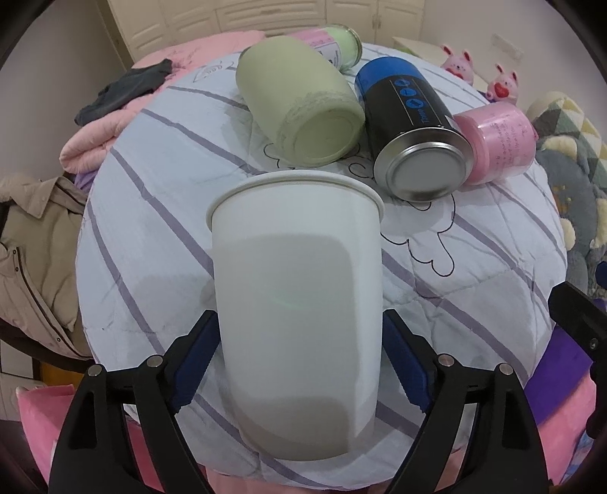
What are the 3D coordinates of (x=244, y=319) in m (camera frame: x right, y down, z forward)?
(-0.016, 0.021, 0.068)

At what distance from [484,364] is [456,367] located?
0.211 feet

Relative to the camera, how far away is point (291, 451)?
0.058 m

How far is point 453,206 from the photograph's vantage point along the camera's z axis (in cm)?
13.8

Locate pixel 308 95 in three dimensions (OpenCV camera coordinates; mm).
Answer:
(6, -88, 113)

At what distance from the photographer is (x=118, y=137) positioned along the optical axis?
22.0cm

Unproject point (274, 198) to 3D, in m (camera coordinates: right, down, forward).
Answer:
(-0.007, -0.015, 0.068)

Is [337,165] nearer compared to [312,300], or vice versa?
[312,300]

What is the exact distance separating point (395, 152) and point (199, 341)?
12.9cm

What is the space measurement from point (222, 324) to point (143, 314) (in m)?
0.083

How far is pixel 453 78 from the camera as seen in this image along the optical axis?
9.08 inches

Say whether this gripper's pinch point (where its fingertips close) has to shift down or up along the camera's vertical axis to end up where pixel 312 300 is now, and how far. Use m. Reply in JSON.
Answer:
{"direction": "up", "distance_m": 0.021}

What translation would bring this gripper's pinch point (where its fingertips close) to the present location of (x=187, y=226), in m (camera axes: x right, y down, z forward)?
(-0.073, -0.050, 0.013)

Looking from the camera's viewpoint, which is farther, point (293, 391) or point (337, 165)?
point (337, 165)

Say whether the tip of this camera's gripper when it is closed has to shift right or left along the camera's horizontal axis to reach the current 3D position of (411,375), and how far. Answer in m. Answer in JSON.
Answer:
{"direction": "right", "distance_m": 0.043}

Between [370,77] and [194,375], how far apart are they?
0.682ft

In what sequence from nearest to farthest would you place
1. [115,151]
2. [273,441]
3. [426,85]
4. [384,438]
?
[273,441] < [384,438] < [426,85] < [115,151]

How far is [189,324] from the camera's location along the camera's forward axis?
117 mm

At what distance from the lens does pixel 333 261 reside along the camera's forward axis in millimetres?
67

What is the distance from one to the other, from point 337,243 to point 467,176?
0.361 feet

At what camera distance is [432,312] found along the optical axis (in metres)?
0.111

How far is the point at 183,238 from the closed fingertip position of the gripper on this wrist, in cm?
8.6

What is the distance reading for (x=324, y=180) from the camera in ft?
0.226

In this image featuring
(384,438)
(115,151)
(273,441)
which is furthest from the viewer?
(115,151)

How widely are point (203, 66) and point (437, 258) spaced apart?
0.422 meters

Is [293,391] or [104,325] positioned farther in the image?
[104,325]

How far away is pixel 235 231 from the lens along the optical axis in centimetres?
7.2
